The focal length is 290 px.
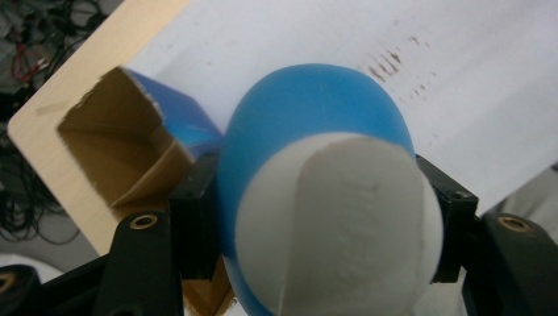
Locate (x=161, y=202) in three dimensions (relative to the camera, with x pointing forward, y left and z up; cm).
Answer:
(34.5, 14.3, -5.3)

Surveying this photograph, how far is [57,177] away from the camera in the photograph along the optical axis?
0.499 m

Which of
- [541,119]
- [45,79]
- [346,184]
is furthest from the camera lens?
[45,79]

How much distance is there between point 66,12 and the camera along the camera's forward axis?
1.208 m

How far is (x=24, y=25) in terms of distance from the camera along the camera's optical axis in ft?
4.067

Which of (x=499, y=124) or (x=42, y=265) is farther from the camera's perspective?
(x=42, y=265)

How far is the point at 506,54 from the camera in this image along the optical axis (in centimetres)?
36.9

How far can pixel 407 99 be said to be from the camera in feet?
1.275

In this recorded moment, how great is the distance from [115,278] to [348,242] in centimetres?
4.9

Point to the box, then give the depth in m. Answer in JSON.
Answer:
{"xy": [125, 144], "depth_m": 0.376}

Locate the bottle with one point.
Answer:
(316, 132)

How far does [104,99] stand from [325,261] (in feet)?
1.051

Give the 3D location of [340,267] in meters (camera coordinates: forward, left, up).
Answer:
(0.065, -0.014, -0.025)

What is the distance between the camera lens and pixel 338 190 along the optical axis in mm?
64

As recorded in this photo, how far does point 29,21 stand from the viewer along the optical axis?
1.235 meters

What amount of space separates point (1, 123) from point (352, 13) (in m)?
1.573

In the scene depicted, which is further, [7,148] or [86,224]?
[7,148]

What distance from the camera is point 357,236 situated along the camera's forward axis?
0.064 metres

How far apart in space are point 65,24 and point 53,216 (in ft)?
2.798
